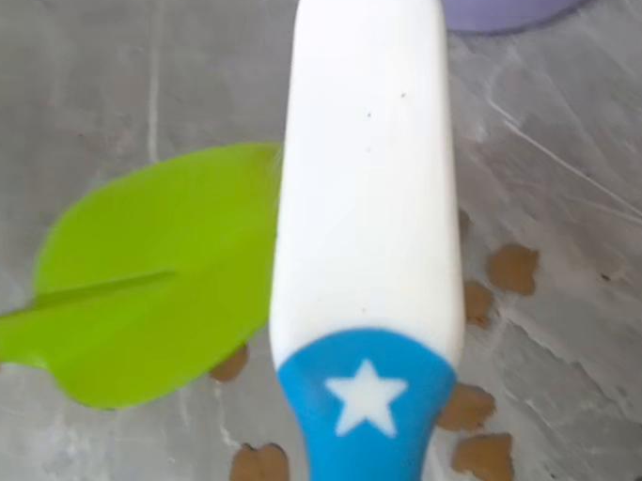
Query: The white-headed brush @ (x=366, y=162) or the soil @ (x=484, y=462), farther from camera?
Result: the soil
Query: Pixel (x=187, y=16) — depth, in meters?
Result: approximately 0.408 m
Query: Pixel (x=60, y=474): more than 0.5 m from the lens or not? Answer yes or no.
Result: no
